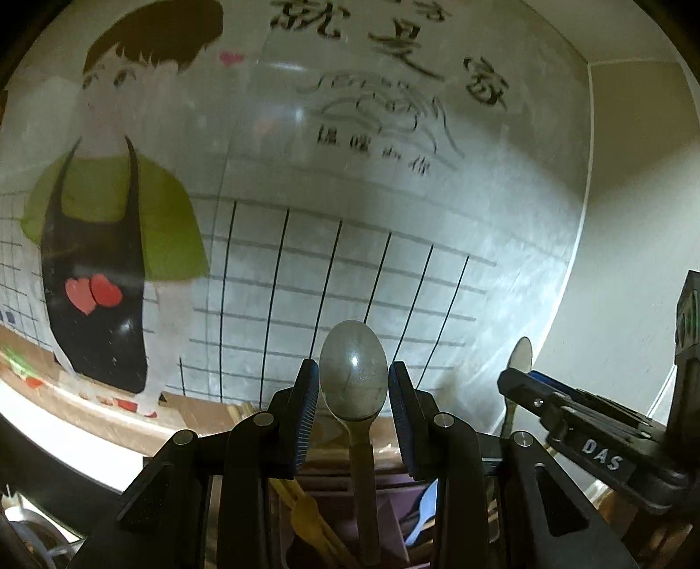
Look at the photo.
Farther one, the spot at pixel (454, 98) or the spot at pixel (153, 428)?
spot at pixel (153, 428)
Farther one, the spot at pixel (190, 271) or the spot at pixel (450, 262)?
spot at pixel (450, 262)
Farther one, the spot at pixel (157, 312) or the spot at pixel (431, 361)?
spot at pixel (431, 361)
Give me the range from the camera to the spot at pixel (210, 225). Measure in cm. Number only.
18.2
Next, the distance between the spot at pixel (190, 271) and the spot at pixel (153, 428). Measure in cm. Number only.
20.4
